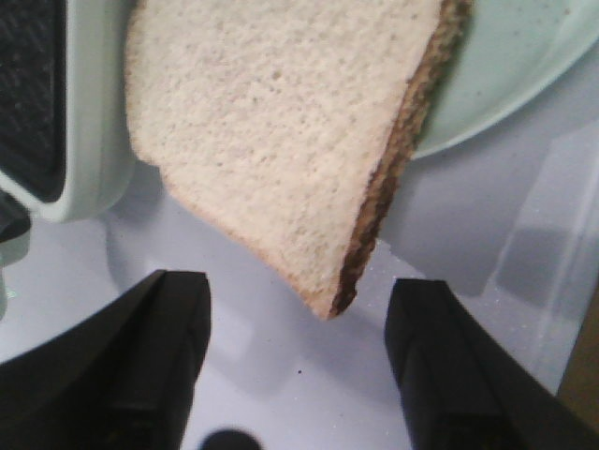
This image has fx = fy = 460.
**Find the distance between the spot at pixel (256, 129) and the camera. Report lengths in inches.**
6.3 in from the camera.

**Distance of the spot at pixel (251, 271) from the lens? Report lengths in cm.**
It's roughly 22.7 cm from the lens.

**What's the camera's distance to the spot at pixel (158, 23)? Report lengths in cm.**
Around 18.8 cm.

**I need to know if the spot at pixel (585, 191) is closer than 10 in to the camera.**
yes

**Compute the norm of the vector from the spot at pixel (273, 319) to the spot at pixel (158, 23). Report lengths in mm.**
Roughly 140 mm in a straight line.

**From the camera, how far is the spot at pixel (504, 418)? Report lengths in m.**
0.070 m from the camera.

